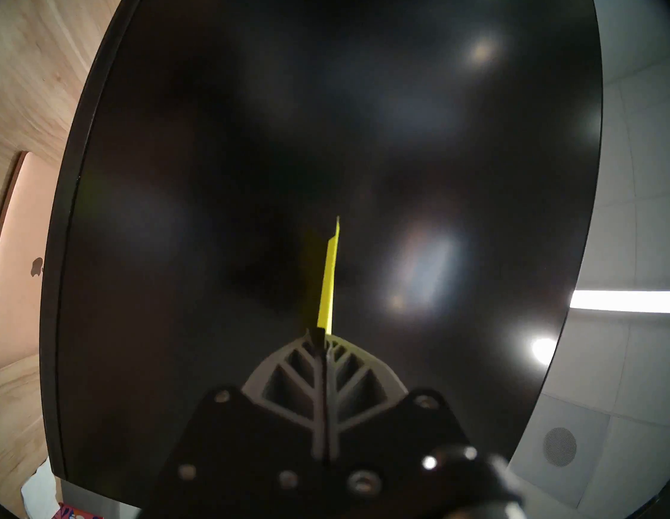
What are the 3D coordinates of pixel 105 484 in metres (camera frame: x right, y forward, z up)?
(-0.161, 0.156, -0.161)

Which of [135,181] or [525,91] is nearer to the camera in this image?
[135,181]

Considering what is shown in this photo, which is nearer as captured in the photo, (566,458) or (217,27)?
(217,27)

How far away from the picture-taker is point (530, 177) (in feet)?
0.623

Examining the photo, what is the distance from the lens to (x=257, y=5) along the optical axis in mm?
148

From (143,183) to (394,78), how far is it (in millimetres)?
159

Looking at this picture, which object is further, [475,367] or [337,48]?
[475,367]

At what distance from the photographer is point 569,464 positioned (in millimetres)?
1287

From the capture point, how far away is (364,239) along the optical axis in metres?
0.175

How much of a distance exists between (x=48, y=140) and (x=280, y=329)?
0.467 meters

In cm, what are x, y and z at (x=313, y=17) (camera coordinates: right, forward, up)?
(-1.2, 15.5, 14.5)

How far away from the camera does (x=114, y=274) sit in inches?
5.82

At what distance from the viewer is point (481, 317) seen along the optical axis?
0.194m

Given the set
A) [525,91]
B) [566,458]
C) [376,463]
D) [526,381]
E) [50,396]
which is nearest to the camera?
[376,463]

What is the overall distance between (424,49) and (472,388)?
0.231m

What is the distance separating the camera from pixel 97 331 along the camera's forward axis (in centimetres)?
14.8

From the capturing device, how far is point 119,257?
5.81 inches

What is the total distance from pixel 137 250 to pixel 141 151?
55 millimetres

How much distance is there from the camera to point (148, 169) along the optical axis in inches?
5.76

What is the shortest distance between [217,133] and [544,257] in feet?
0.752

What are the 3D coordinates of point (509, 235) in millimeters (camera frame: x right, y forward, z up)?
(119, 191, 16)

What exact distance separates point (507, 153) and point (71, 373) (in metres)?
0.315

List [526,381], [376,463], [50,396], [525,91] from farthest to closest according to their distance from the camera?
[526,381] > [525,91] > [50,396] > [376,463]
